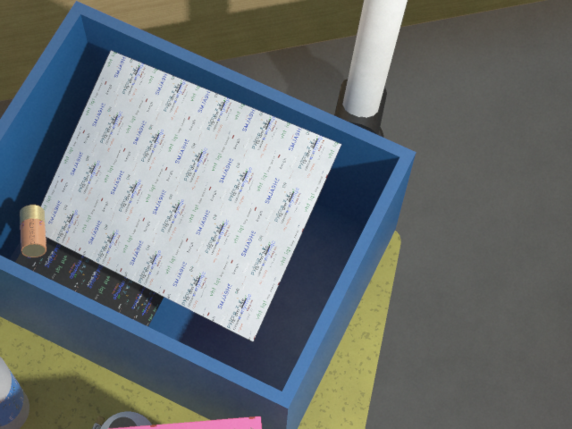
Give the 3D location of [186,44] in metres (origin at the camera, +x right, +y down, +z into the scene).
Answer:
(-0.151, -0.258, 1.988)

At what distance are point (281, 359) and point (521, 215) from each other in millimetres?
338

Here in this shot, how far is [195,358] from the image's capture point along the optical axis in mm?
1262

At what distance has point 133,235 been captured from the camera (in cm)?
135.3

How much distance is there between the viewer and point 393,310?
4.981 ft

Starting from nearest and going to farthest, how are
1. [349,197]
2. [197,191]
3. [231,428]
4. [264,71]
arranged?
1. [231,428]
2. [197,191]
3. [349,197]
4. [264,71]

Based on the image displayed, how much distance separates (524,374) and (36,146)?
0.606m

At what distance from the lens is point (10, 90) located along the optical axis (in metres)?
2.001

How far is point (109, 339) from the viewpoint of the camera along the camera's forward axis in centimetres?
134.1

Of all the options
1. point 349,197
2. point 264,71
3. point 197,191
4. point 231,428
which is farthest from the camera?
point 264,71

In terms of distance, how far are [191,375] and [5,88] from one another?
0.834 m

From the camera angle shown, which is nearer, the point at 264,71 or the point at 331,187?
the point at 331,187

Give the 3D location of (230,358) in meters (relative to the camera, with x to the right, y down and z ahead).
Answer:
(-0.063, 0.164, 1.487)

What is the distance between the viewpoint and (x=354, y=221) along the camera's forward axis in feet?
5.096

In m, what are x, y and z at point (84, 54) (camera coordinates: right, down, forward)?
(-0.225, -0.179, 1.466)

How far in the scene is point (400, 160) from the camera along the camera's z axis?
134.6 cm

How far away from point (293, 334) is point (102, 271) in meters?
0.239

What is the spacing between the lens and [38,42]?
1.891 m

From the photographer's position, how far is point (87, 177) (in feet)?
4.564

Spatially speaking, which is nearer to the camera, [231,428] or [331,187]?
[231,428]

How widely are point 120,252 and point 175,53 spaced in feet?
0.719

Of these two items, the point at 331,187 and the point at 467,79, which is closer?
the point at 331,187

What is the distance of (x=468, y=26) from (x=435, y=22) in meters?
0.042
